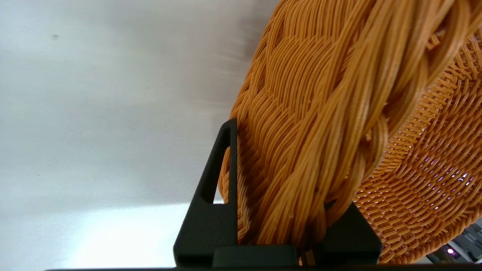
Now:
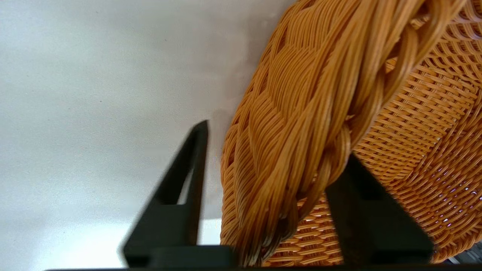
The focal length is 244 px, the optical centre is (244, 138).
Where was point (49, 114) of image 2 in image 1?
[100, 107]
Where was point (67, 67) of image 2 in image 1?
[116, 66]
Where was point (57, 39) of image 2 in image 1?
[110, 43]
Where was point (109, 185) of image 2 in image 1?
[143, 168]
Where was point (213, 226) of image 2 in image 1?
hidden
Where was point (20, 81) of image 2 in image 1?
[80, 79]
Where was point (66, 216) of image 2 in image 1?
[106, 198]
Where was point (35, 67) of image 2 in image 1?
[92, 67]
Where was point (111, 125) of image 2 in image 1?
[148, 115]
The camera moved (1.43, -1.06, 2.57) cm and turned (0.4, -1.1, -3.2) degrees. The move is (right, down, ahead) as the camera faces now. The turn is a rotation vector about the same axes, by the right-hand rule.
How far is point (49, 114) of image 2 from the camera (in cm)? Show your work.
Match in image 1: (100, 107)
Lens distortion: small
Without the rotation = (100, 107) rotated by (-0.4, 1.1, 3.2) degrees = (108, 101)
Shift in x = 108 - 49 = 59 px
Pixels from centre = 108 - 244 = -136 px
Depth = (focal length · move right - pixels from centre · move ahead) / shift = (244 · 1.43 - (-136) · 2.57) / 59 = (348.92 - (-349.52)) / 59 = 698.44 / 59 = 11.8 cm
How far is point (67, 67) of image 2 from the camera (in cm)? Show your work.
Match in image 1: (116, 66)
Lens distortion: small
Without the rotation = (116, 66) rotated by (-0.4, 1.1, 3.2) degrees = (126, 62)
Shift in x = 126 - 67 = 59 px
Pixels from centre = 126 - 244 = -118 px
Depth = (focal length · move right - pixels from centre · move ahead) / shift = (244 · 1.43 - (-118) · 2.57) / 59 = (348.92 - (-303.26)) / 59 = 652.18 / 59 = 11.1 cm
